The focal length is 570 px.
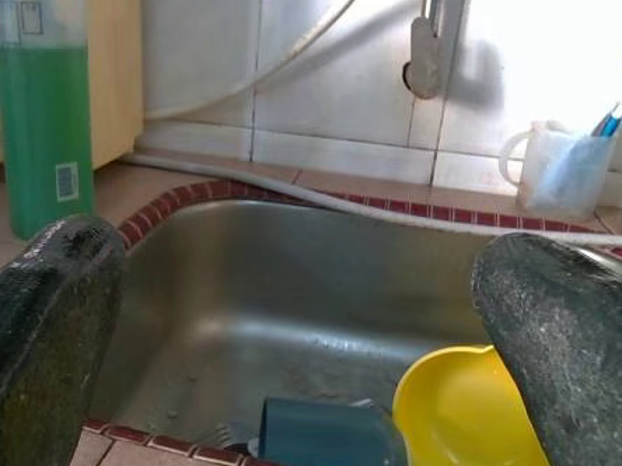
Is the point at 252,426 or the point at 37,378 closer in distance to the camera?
the point at 37,378

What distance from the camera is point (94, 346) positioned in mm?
85

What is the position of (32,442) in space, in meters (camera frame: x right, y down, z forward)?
(-0.033, 0.025, 0.064)

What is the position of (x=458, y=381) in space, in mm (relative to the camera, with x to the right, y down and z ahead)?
(108, 109, 428)

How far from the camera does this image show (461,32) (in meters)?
0.534

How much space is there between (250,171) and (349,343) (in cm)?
19.8

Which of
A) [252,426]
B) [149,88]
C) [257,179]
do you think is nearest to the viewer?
[252,426]

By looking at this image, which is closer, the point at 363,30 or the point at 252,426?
the point at 252,426

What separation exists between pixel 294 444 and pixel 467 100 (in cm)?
36.8

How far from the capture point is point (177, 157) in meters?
0.588

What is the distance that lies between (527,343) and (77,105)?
349mm

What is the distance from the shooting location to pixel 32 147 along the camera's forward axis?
1.160 feet

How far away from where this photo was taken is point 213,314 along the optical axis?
1.748ft

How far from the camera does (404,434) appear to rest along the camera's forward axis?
42.3 cm

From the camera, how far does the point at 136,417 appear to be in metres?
0.422

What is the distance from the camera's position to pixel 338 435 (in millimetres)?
366

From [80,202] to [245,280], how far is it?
196 mm

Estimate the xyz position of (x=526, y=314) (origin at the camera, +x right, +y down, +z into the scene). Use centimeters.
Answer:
(3.3, 1.2, 8.9)

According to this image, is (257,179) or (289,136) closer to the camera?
(257,179)

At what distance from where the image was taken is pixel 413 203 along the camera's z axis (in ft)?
1.749

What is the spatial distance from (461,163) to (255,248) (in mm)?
226

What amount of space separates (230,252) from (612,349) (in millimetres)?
470

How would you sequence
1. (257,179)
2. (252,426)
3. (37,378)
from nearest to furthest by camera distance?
1. (37,378)
2. (252,426)
3. (257,179)
